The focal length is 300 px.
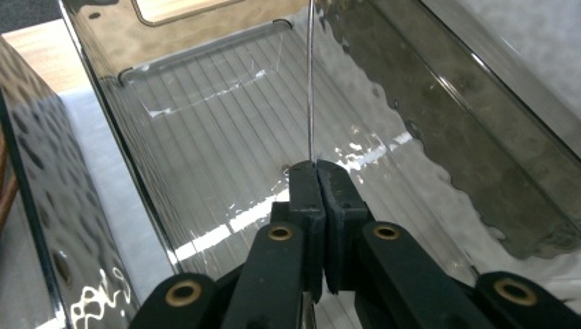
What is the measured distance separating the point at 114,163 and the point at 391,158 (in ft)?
0.627

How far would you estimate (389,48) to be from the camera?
201 mm

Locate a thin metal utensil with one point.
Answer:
[310,82]

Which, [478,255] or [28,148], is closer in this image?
[28,148]

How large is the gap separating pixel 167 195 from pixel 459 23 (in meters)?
0.312

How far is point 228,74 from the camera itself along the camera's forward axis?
0.765 feet

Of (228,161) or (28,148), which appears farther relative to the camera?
(228,161)

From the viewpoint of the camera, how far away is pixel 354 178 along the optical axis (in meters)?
0.209

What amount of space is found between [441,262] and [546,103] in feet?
0.611

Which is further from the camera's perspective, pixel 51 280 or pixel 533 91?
pixel 533 91

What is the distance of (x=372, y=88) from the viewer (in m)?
0.223

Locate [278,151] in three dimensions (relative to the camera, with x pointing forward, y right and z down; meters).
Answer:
(0.211, -0.008, -0.009)

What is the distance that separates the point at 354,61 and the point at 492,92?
0.101m

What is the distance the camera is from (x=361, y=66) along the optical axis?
22.6 centimetres

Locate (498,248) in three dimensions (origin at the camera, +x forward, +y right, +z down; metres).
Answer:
(0.202, 0.142, 0.058)

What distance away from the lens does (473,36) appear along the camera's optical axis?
28.8 cm

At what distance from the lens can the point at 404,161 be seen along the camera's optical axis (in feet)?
0.718

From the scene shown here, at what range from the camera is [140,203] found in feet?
0.608
